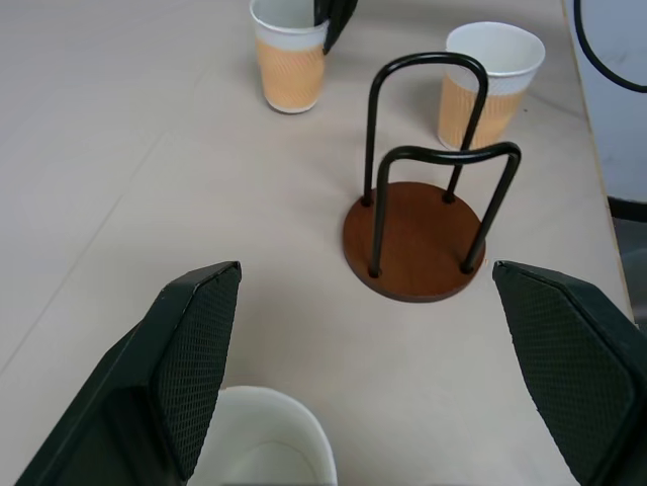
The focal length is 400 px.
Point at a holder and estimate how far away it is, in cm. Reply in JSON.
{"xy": [411, 262], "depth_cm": 28.5}
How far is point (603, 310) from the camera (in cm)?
6.9
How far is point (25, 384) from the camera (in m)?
0.261
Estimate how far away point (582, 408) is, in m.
0.068
